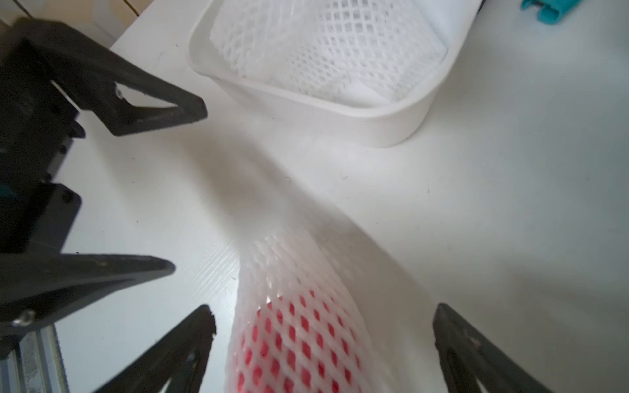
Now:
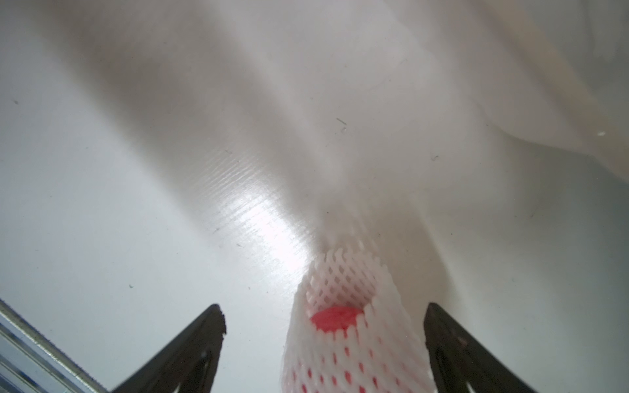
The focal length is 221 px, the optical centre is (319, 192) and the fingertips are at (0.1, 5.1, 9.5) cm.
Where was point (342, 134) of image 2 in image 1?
[286, 182]
